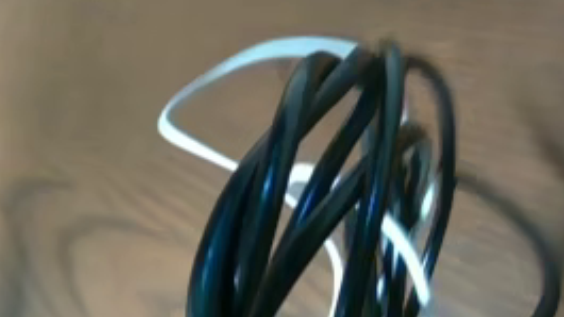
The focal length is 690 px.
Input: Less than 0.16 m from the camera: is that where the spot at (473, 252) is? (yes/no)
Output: No.
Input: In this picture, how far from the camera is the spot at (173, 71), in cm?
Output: 40.9 cm.
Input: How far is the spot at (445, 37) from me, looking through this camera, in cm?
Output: 29.4 cm.
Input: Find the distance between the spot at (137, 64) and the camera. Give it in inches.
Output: 17.2 in.
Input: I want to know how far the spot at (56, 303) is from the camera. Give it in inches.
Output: 16.5 in.
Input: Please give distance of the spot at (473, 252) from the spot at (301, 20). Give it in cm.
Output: 15.1 cm.
